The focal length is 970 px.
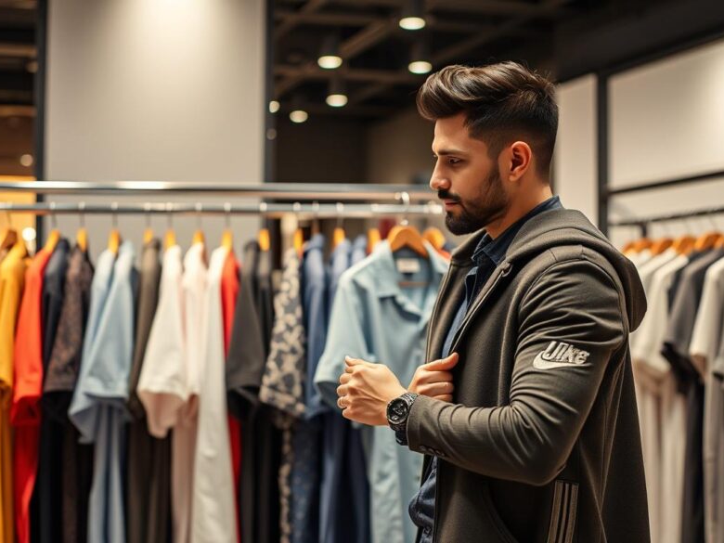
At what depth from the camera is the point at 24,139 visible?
4.38 metres

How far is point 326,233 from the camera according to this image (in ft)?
24.3

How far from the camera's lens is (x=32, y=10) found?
14.5 ft

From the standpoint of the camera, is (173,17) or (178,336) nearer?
(178,336)

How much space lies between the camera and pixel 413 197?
10.1 feet

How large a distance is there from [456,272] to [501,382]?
38 centimetres

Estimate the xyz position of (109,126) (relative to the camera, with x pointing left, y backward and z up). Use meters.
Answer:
(0.97, -3.68, 0.55)

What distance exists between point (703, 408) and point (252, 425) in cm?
154

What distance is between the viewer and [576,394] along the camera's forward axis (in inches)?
56.6

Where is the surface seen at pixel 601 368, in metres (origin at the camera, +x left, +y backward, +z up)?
(-0.36, -1.47, -0.15)

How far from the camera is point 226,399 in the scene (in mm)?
2831

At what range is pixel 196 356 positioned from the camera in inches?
111

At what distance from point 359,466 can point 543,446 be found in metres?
1.48

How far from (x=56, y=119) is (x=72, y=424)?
4.39 feet

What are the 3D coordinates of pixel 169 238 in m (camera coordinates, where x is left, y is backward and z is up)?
(0.62, -3.12, 0.11)

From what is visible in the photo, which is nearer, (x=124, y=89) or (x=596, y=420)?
(x=596, y=420)

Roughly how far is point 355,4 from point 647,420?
3.56 m

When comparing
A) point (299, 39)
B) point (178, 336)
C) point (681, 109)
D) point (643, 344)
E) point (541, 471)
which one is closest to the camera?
point (541, 471)

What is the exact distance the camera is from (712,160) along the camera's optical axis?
4554mm

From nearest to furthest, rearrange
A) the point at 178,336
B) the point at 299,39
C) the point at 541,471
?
the point at 541,471, the point at 178,336, the point at 299,39

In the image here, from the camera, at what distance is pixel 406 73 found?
7.21m

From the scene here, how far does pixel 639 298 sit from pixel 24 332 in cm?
181

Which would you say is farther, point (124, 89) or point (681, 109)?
point (681, 109)
